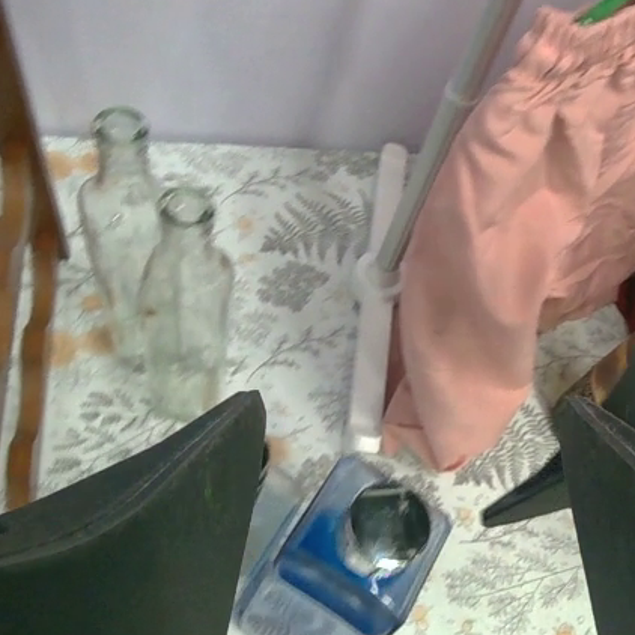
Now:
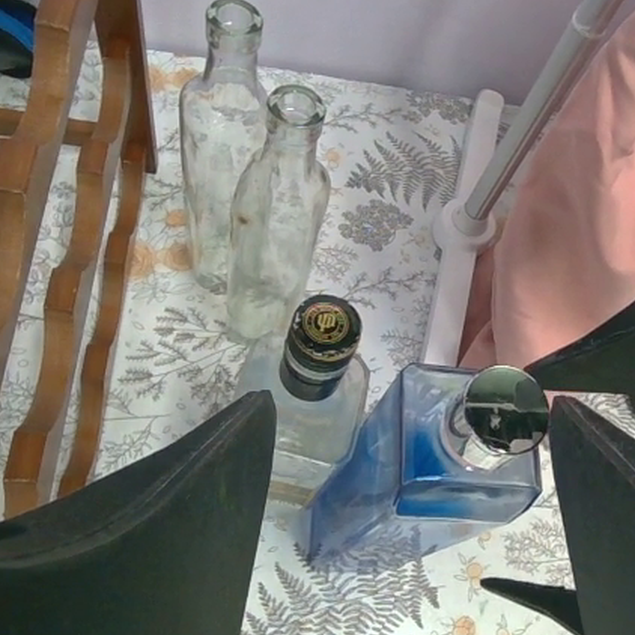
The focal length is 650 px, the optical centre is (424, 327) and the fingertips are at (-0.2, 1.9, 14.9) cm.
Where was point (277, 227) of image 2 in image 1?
[188, 309]
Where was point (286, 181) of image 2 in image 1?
[187, 272]
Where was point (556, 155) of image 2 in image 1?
[434, 229]
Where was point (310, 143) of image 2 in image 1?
[206, 236]
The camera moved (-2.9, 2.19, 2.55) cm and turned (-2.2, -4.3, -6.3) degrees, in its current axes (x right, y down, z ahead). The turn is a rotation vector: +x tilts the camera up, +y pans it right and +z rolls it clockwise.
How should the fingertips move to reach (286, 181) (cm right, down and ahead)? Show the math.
Same point in image 1: (187, 272)
Lens distortion: small
With the camera's turn undone = (187, 272) rotated by (2.2, 4.3, 6.3) degrees = (248, 226)
Parallax in y = 226 - 181 = 45 px
Pixels from centre = 226 - 327 = -101 px
Depth = (focal length * move down - pixels from centre * move ahead) / parallax = (650 * 2.19 - (-101) * 2.55) / 45 = (1423.5 - (-257.55)) / 45 = 1681.05 / 45 = 37.4 cm
Right of the camera = (x - centre x) * depth / focal length = (286 - 424) * 37.4 / 650 = -7.9 cm
Down from the camera = (y - centre y) * depth / focal length = (181 - 327) * 37.4 / 650 = -8.4 cm
From the fingertips = (right, down, depth) - fingertips = (-7.9, -8.4, 37.4) - (-0.2, 1.9, 14.9) = (-7.7, -10.3, 22.5) cm
Between the fingers? no
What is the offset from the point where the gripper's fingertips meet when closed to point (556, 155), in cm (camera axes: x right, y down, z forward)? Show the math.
Same point in image 1: (434, 229)
Lens distortion: small
With the camera's turn undone = (434, 229) rotated by (2.2, 4.3, 6.3) degrees = (495, 207)
Parallax in x = 495 - 556 = -61 px
Pixels from centre = 495 - 424 = 71 px
Depth = (focal length * move right - pixels from centre * move ahead) / parallax = (650 * (-2.9) - 71 * 2.55) / (-61) = (-1885 - 181.05) / (-61) = -2066.05 / (-61) = 33.9 cm
Right of the camera = (x - centre x) * depth / focal length = (556 - 424) * 33.9 / 650 = 6.9 cm
Down from the camera = (y - centre y) * depth / focal length = (155 - 327) * 33.9 / 650 = -9.0 cm
From the fingertips = (right, down, depth) - fingertips = (6.9, -9.0, 33.9) - (-0.2, 1.9, 14.9) = (7.1, -10.9, 19.0) cm
Between the fingers? no
